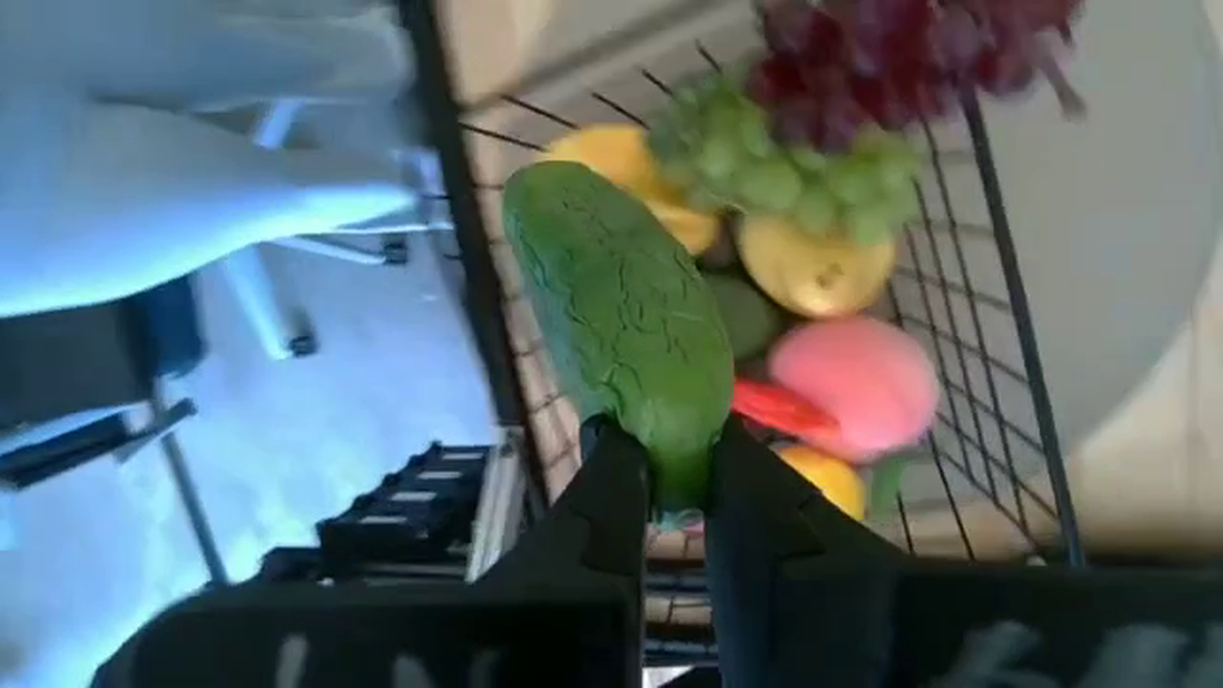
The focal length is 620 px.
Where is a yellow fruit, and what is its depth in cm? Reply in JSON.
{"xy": [822, 274], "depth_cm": 26.6}
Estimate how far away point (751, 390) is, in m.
0.28
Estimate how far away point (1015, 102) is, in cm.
29.2
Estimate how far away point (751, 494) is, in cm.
7.4
